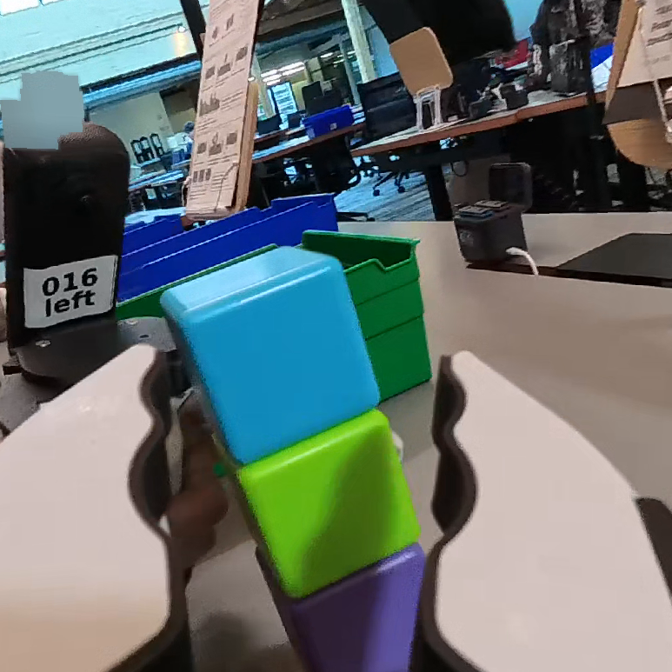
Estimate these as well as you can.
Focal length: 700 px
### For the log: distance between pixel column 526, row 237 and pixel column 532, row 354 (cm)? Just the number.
27.8

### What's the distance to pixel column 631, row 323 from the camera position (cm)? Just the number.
50.6

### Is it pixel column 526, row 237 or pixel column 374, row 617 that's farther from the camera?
pixel column 526, row 237

